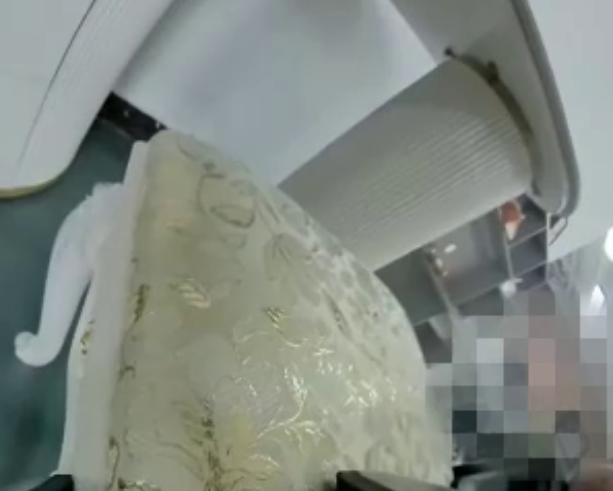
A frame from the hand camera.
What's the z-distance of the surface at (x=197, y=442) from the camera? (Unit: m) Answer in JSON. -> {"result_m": 0.075}
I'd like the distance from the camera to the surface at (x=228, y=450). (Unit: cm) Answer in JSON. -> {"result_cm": 8.0}
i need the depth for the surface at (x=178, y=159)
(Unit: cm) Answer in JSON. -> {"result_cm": 13.3}
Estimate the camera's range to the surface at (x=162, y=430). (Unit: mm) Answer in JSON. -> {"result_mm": 69}
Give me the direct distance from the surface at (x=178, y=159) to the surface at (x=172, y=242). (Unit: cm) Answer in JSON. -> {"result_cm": 4.5}
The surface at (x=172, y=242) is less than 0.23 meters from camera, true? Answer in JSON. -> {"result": true}
